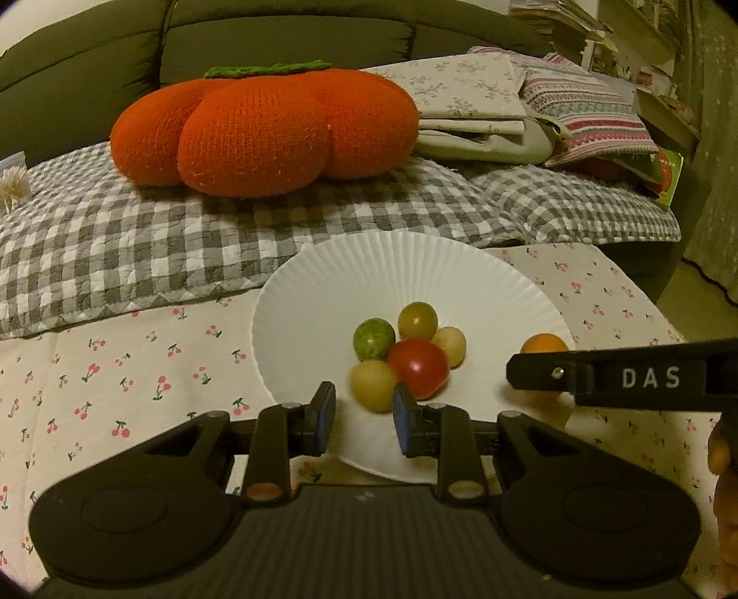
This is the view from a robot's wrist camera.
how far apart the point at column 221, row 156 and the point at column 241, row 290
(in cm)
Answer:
Around 10.8 cm, point to point.
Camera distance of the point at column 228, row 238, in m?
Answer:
Around 0.265 m.
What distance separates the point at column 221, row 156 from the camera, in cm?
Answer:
It's about 22.3 cm away.
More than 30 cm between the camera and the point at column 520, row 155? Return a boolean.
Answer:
True
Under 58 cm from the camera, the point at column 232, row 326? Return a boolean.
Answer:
True
